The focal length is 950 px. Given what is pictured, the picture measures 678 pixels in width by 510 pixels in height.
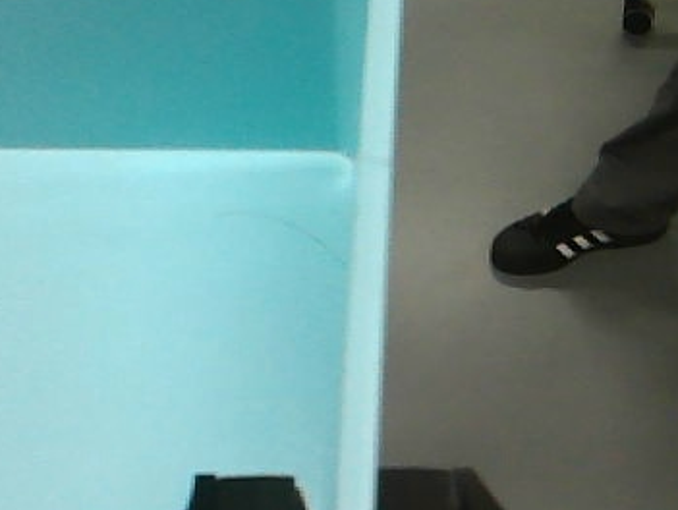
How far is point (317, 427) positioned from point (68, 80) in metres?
0.115

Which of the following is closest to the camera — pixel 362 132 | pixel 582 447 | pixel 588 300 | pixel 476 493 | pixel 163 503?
pixel 476 493

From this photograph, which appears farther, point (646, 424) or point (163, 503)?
point (646, 424)

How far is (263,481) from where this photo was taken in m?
0.106

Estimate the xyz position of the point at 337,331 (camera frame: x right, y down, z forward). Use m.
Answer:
(-0.001, 0.020, 0.245)

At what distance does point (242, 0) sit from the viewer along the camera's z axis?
0.254 m

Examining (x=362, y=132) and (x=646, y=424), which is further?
(x=646, y=424)

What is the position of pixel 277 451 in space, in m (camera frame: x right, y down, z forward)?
(-0.016, 0.050, 0.243)

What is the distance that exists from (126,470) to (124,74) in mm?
105

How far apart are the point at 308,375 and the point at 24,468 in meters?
0.077

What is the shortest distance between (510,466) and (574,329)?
25.2 cm

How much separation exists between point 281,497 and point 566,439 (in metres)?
1.275

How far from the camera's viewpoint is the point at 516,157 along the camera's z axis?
5.428 feet

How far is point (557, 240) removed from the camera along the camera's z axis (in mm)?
1492

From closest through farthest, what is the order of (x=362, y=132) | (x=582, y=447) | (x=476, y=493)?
1. (x=476, y=493)
2. (x=362, y=132)
3. (x=582, y=447)

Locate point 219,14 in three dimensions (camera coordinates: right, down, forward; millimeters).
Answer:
(-32, -64, 255)

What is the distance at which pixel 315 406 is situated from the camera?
0.799ft

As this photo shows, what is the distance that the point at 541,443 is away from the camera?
131.4 centimetres

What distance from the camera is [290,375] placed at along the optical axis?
0.794ft

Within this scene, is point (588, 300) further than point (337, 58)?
Yes

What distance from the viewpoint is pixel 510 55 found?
5.978 feet

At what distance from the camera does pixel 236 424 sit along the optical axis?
0.242 metres

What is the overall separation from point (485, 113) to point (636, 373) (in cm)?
58.0
